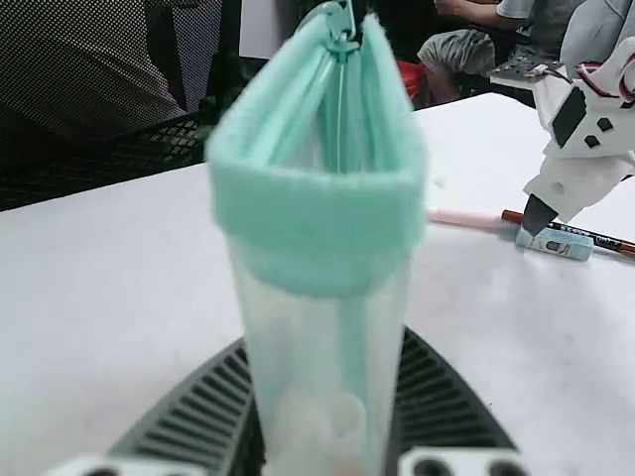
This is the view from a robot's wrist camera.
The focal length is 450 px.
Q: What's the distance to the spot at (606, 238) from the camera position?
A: The depth is 352 millimeters.
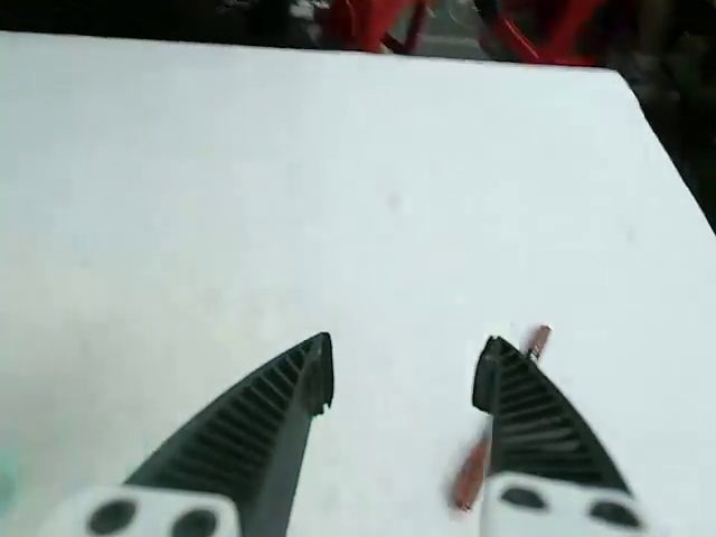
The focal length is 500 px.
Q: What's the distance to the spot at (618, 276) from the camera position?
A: The depth is 420 millimeters.
